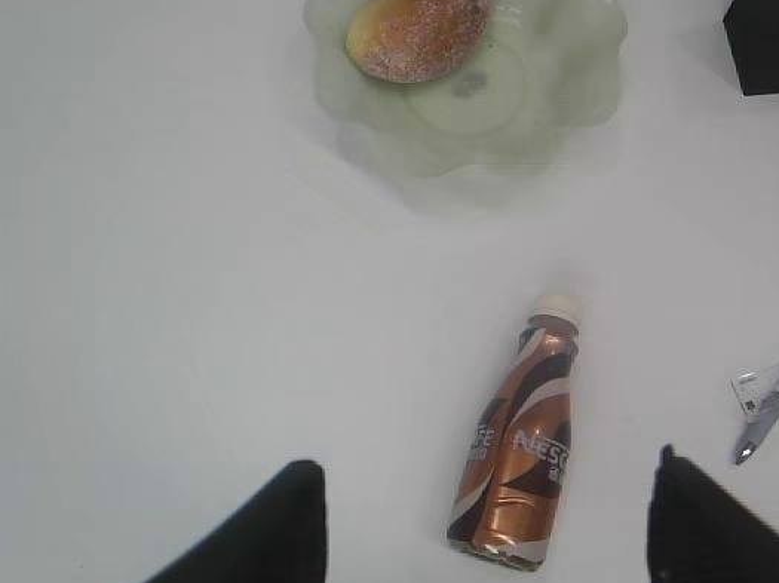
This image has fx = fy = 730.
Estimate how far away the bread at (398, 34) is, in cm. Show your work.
Real span ≈ 9.4 cm
Edges: (347, 34), (482, 34)
Span in the image = 482 - 347 = 135 px
Depth = focal length · real span / span in the image = 730 · 9.4 / 135 = 50.8 cm
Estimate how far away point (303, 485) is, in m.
0.106
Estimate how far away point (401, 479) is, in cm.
45.1
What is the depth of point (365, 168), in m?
0.514
